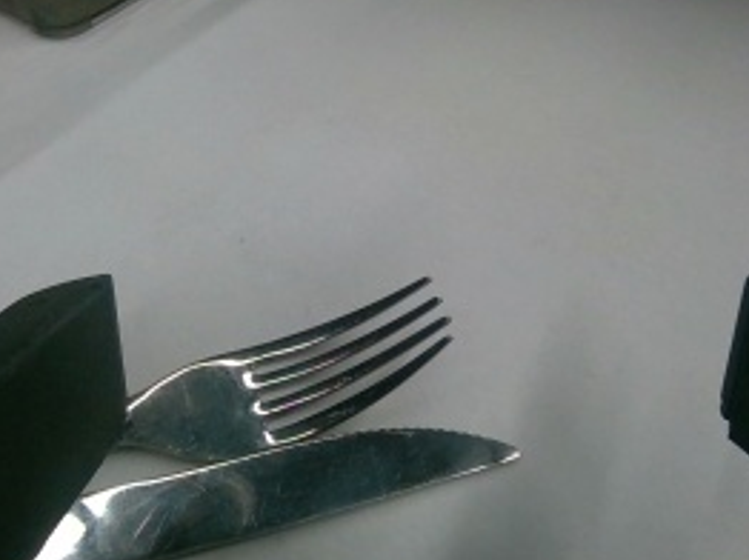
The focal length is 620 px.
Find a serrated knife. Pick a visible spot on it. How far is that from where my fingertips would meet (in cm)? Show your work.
Where the fingertips would meet: at (418, 295), depth ≈ 11.4 cm
Serrated knife: at (158, 518), depth ≈ 11.5 cm
Forward = object depth - fingertip depth = 11.5 - 11.4 = 0.1 cm
Right of the fingertips ≈ -4.8 cm
Down from the fingertips ≈ 4.2 cm
Distance = √(forward² + right² + down²) = √(0.1² + (-4.8)² + 4.2²) = 6.4 cm
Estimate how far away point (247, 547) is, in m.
0.115
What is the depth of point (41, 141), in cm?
17.4
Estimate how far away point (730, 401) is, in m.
0.087
